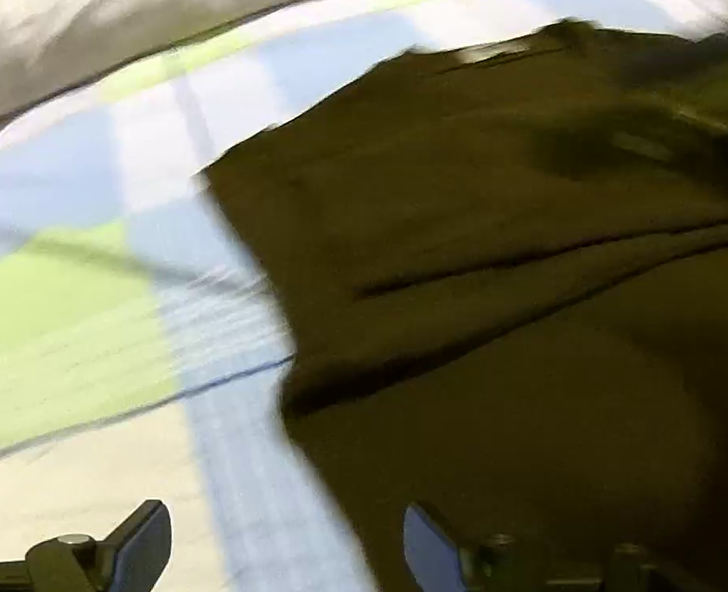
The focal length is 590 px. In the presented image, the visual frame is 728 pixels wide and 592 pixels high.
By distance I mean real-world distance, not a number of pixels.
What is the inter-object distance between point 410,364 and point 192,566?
0.139 metres

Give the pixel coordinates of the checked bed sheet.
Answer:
(48, 338)

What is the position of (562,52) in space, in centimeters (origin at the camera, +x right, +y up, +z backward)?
(16.5, 20.2, -44.2)

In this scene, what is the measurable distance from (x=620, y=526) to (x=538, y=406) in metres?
0.069

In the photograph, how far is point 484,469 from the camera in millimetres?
251

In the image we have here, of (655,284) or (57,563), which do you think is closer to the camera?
(57,563)

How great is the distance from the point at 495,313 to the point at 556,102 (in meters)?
0.196

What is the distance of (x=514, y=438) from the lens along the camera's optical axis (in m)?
0.260

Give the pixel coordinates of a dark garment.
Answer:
(581, 306)

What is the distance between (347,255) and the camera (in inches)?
12.98

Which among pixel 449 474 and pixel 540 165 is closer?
pixel 449 474

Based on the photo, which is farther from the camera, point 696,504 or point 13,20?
point 13,20

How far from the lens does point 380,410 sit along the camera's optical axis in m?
0.274

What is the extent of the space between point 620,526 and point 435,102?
300 mm

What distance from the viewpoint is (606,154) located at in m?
0.370

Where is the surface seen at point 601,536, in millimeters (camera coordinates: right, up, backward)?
(104, -98, -226)

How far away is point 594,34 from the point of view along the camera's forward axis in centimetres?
45.3

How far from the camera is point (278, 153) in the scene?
0.384m

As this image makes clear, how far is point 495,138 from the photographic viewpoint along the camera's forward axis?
1.249ft
